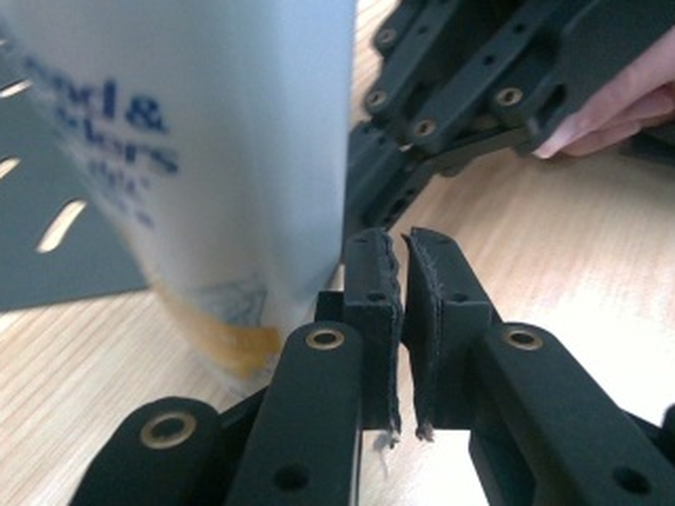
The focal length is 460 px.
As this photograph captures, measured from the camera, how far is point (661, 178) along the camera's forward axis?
20.5 centimetres

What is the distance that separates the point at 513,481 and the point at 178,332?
0.410 ft

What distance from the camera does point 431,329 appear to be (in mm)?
76

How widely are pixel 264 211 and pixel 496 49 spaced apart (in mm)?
77

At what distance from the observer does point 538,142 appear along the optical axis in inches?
4.63

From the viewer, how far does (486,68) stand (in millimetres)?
114

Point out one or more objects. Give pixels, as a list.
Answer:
- white bottle (214,159)

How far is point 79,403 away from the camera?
0.473 feet

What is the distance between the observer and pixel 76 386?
0.483 feet

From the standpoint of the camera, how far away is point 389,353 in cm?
7.7

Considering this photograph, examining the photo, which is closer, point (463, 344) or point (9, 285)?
point (463, 344)

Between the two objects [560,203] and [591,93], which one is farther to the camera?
[560,203]

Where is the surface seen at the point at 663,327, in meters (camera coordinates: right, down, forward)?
(0.120, 0.028, 0.163)

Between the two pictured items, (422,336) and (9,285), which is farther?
(9,285)

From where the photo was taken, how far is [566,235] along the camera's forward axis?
18.5 cm

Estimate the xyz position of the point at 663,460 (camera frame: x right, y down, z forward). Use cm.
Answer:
(3.4, 2.2, 4.7)

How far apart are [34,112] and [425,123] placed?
189mm

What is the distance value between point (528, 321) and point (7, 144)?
0.746ft
